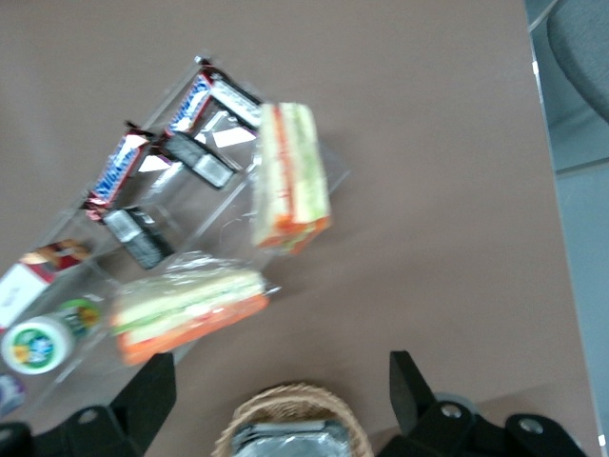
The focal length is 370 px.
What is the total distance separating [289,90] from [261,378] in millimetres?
426

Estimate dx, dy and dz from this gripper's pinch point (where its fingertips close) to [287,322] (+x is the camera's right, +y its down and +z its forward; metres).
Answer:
(-0.022, 0.086, 0.393)

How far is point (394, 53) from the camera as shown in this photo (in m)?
0.513

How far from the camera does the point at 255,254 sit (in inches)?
21.01

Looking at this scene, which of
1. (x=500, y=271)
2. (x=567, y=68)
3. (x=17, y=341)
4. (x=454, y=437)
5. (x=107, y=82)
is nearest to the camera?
(x=454, y=437)

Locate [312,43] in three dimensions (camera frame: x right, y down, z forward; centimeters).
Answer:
(0.5, -25.8, 50.7)

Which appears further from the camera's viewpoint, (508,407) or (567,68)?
(567,68)

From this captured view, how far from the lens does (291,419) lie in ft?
1.749

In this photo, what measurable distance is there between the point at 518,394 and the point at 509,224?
0.274m

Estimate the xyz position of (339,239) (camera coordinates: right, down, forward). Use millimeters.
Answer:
(44, 15, 537)

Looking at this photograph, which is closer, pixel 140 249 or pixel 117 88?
pixel 140 249

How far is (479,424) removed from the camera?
3.77 inches

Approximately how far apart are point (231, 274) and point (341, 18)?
0.384 m

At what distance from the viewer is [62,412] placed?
54.4cm

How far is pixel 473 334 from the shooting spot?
1.844 feet

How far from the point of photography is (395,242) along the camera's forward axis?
54.1 cm

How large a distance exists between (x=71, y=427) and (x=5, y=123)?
22.75 inches

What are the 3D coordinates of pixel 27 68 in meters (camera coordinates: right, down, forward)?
(-0.384, -0.220, 0.495)

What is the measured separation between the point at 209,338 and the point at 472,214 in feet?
1.415

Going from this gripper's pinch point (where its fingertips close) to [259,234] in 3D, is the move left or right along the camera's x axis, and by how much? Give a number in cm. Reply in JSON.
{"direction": "left", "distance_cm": 3.7}

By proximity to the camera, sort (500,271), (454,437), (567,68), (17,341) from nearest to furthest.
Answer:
(454,437), (17,341), (500,271), (567,68)

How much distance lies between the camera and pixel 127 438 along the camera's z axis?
10.3 centimetres

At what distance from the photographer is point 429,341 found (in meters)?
0.561

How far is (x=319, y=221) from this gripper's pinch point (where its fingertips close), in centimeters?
15.5

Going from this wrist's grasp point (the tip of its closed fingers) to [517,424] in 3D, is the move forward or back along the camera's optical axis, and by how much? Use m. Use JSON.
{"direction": "back", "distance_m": 0.065}

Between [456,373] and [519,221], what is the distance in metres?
0.253

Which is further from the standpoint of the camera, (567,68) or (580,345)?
(567,68)
